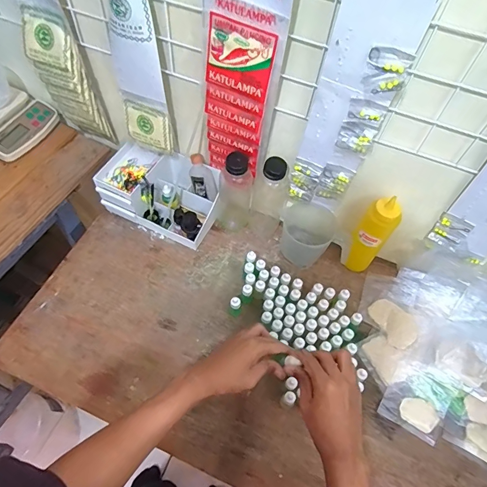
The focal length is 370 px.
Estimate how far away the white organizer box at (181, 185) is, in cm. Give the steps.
Edges: (105, 164), (216, 218)
Actual size ~ 25.7 cm
Apparent size = sqrt((216 - 105)**2 + (218 - 164)**2) = 123 px
Distance from the camera = focal length * actual size / apparent size = 370 * 25.7 / 123 = 77.3 cm
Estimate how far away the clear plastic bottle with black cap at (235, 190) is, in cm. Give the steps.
Edges: (238, 151), (233, 230)
Actual size ~ 15.6 cm
Apparent size = sqrt((238 - 233)**2 + (230 - 151)**2) = 79 px
Distance from the camera = focal length * actual size / apparent size = 370 * 15.6 / 79 = 73.1 cm
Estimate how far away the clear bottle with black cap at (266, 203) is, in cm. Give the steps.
Edges: (281, 157), (257, 235)
Actual size ~ 15.9 cm
Apparent size = sqrt((281 - 257)**2 + (235 - 157)**2) = 82 px
Distance from the camera = focal length * actual size / apparent size = 370 * 15.9 / 82 = 71.7 cm
